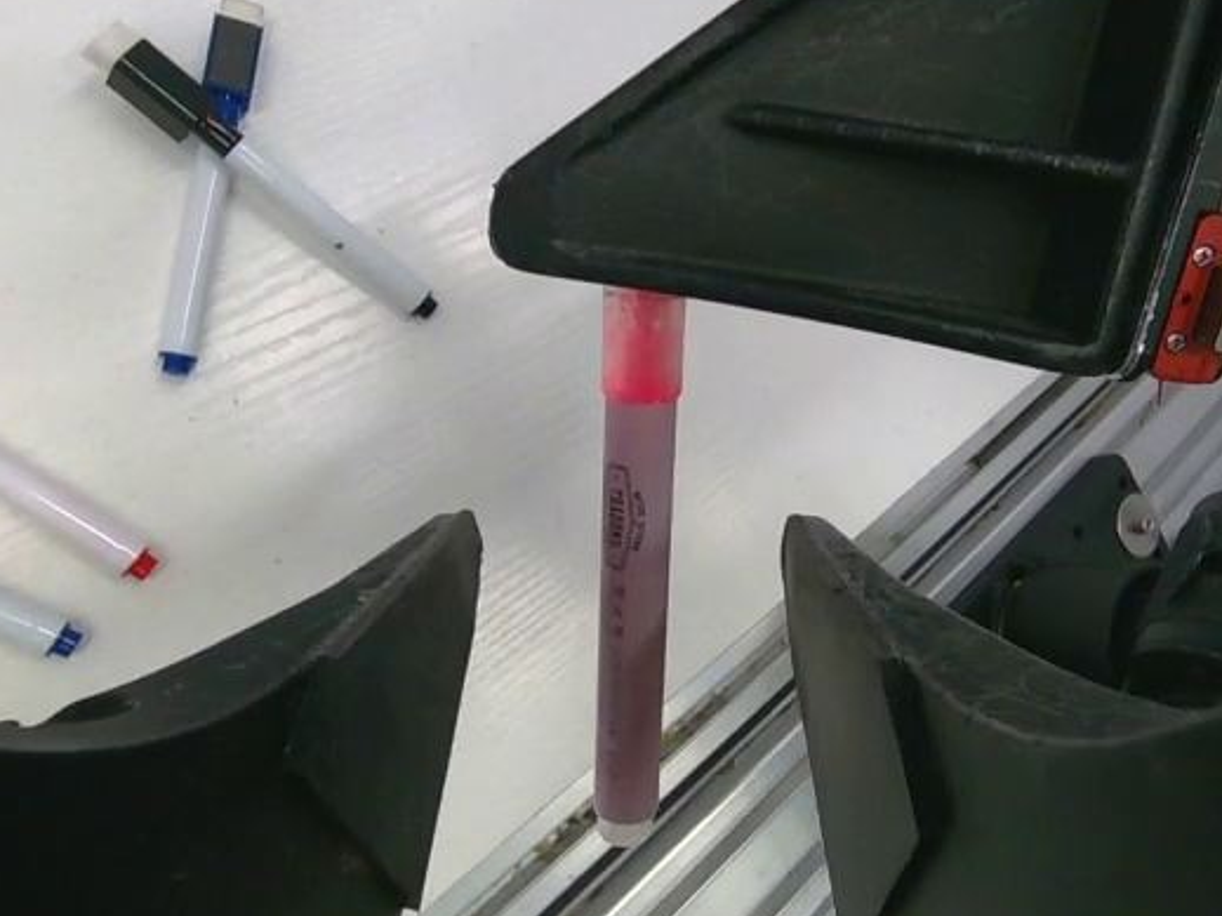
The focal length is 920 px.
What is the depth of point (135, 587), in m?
0.243
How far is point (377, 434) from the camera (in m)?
0.278
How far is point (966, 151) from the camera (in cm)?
11.5
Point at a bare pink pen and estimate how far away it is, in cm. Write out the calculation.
Position in the image: (641, 323)
Opposite edges: (604, 568), (667, 569)
Size in the image = √((667 − 604)² + (569 − 568)²) = 63 px
Actual size ≈ 1.0 cm
Distance from the camera = focal length × actual size ÷ size in the image = 920 × 1.0 ÷ 63 = 14.6 cm
